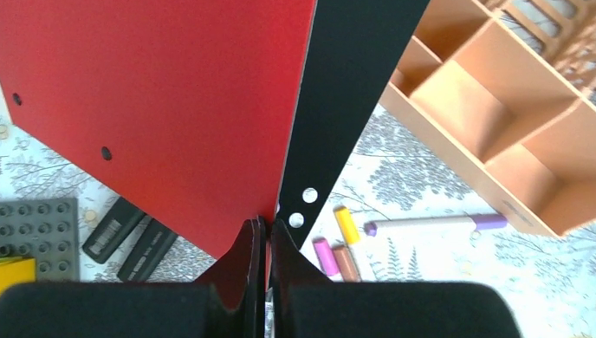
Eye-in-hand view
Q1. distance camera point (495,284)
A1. Its depth is about 0.337m.

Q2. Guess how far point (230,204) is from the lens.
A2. Maybe 0.148m.

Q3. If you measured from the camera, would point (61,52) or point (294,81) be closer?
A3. Pretty sure it's point (294,81).

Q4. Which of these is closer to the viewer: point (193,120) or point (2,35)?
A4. Looks like point (193,120).

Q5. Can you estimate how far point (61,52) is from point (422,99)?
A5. That's roughly 0.260m.

